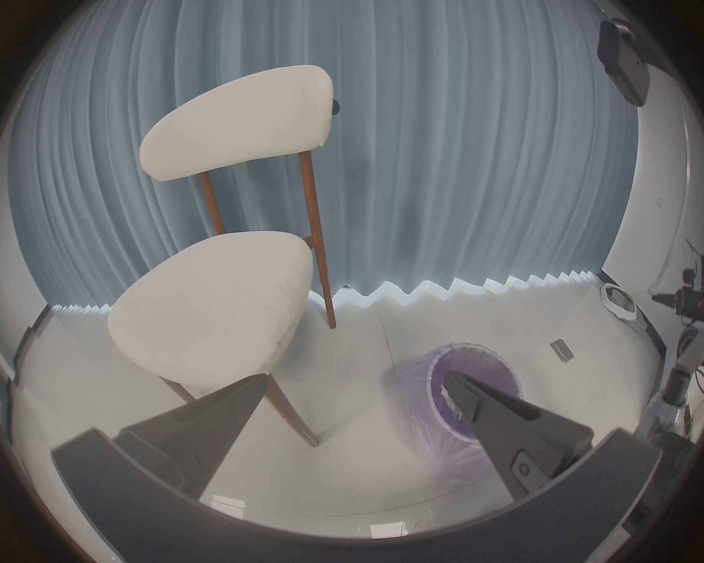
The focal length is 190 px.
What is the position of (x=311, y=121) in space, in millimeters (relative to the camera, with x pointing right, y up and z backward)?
(-65, 256, -242)

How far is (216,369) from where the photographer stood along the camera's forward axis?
0.150 meters

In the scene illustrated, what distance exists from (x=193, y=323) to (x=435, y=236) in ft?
2.681

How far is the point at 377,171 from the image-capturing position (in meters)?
0.506

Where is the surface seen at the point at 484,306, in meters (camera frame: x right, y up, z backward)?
(0.630, -0.115, -0.797)

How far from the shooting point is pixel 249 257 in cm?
31.3

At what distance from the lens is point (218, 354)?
0.525 feet

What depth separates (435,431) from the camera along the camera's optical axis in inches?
11.13

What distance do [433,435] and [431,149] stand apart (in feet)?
2.376

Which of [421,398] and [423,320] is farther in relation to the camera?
[423,320]

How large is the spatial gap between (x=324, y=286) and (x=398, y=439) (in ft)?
1.576

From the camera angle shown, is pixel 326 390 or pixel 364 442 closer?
pixel 364 442

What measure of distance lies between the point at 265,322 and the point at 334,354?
1.635ft

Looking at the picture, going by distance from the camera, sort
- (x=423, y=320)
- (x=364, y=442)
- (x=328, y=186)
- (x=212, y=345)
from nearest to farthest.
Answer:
(x=212, y=345) → (x=364, y=442) → (x=328, y=186) → (x=423, y=320)

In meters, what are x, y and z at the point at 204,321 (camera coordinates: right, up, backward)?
(-0.182, -0.048, -0.195)

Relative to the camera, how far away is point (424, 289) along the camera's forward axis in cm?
90.9

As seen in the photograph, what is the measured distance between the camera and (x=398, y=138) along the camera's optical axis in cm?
49.3

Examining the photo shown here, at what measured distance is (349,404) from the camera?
19.52 inches

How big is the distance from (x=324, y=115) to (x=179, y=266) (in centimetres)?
39.7

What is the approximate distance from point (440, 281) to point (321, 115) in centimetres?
80.8

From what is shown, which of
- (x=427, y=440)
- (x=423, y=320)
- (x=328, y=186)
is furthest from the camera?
(x=423, y=320)

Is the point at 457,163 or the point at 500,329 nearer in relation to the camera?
the point at 457,163

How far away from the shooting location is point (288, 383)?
1.792ft
